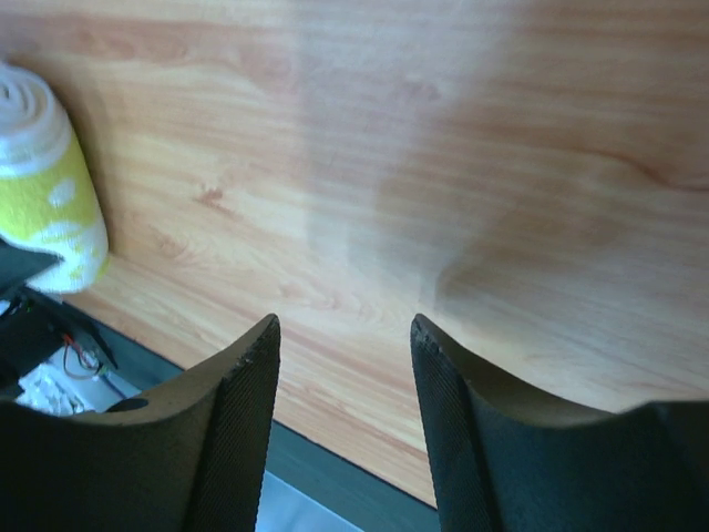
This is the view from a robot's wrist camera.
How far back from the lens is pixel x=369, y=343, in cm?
18.9 centimeters
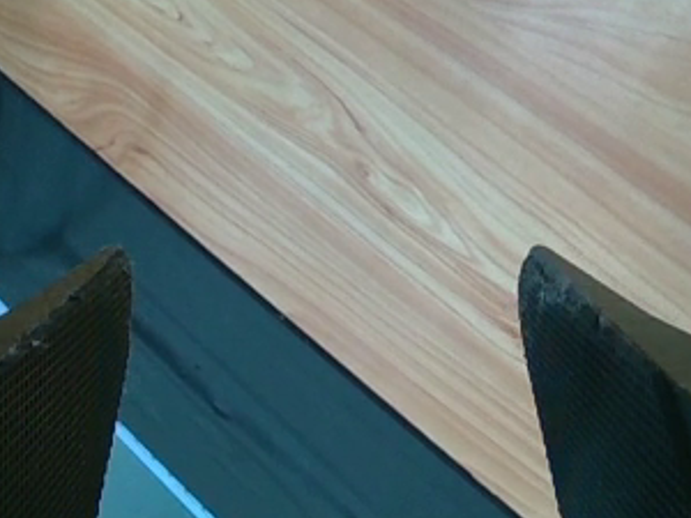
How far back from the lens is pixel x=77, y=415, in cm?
11.9 centimeters
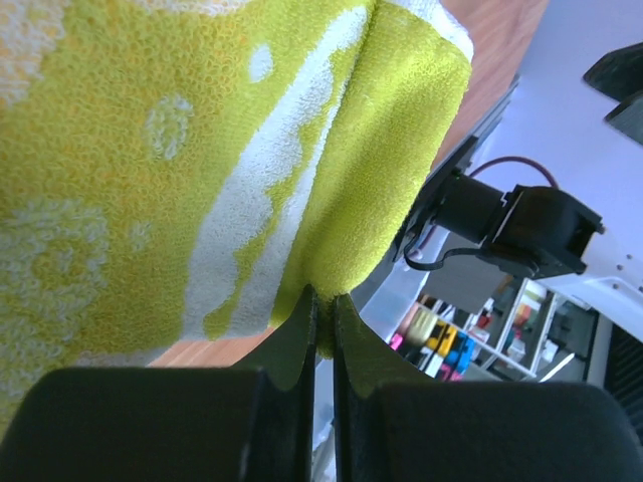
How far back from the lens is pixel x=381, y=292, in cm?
46.5 centimeters
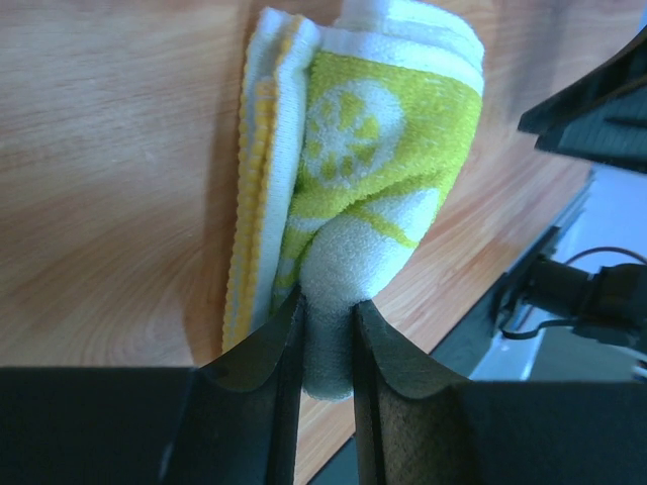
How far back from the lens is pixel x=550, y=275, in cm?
46.2 centimeters
